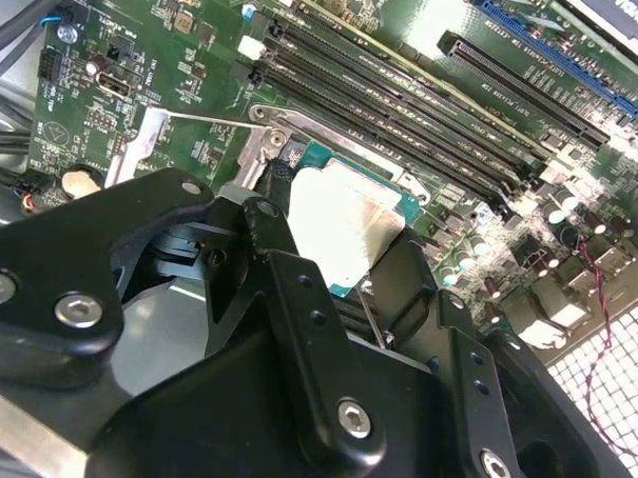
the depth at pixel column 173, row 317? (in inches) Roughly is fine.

9 inches

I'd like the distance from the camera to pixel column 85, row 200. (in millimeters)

81 millimeters

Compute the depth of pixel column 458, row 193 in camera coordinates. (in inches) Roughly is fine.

9 inches

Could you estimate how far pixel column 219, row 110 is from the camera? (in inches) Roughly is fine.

8 inches

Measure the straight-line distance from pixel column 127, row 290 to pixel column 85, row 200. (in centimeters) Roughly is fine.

2 centimeters

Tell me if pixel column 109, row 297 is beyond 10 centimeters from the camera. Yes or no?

no

